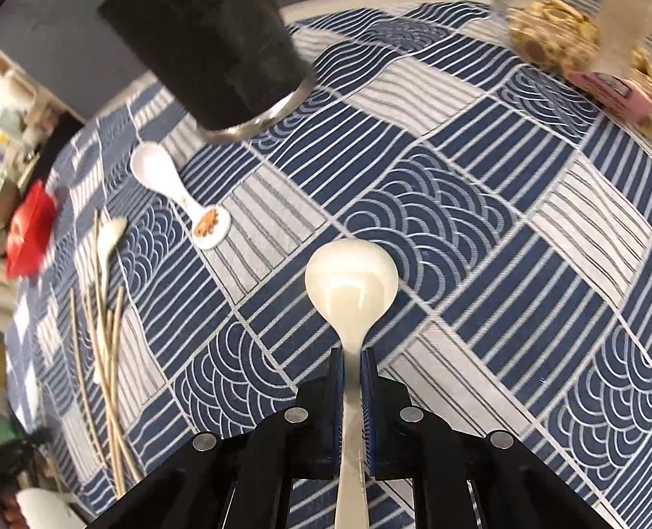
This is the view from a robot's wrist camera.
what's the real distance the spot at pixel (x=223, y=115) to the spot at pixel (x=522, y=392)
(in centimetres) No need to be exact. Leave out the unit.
26
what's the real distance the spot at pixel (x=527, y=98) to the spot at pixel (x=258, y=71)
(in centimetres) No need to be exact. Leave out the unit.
19
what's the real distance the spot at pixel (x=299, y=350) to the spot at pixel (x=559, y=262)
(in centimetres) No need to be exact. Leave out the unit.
14
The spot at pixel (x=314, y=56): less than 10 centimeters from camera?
nope
